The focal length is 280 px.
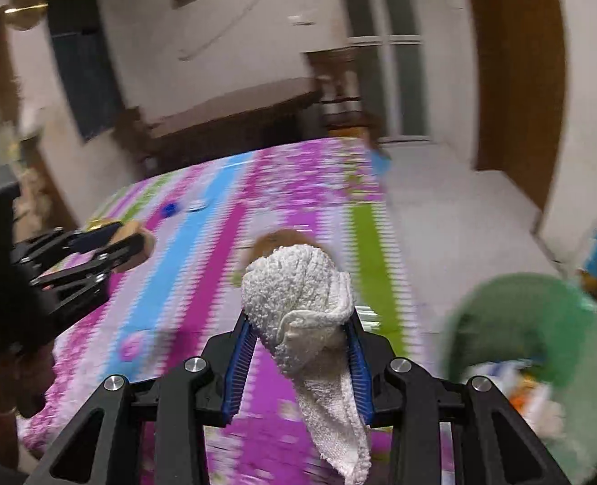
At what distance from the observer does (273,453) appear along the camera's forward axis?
169 millimetres

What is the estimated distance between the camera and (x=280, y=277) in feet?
0.342

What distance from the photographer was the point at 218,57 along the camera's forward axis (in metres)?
1.928

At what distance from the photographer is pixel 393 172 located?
6.515 ft

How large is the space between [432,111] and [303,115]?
1.192 meters

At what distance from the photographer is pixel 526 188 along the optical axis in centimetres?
142.5

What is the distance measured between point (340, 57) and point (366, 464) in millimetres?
2358

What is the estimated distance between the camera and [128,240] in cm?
20.7

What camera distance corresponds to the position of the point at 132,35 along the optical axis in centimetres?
169.1

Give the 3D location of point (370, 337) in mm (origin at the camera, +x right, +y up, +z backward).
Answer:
(25, -33, -91)

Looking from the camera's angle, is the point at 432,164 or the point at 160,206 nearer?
the point at 160,206

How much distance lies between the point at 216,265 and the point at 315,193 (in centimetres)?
20.5

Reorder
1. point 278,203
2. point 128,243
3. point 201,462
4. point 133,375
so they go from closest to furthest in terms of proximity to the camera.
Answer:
point 201,462 → point 128,243 → point 133,375 → point 278,203

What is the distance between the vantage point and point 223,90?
2.116 metres

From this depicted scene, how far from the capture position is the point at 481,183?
165.9 cm

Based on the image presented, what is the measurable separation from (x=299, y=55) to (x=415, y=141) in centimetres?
134.7

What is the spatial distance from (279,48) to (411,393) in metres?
2.454

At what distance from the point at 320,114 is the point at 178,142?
4.284 feet

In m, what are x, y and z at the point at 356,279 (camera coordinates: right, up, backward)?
(0.063, -0.040, -0.297)

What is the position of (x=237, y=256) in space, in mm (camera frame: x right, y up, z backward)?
(-82, -18, -370)

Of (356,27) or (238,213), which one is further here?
(356,27)

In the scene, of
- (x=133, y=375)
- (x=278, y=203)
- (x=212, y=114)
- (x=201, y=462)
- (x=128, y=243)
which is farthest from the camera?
(x=212, y=114)

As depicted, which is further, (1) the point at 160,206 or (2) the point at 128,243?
(1) the point at 160,206
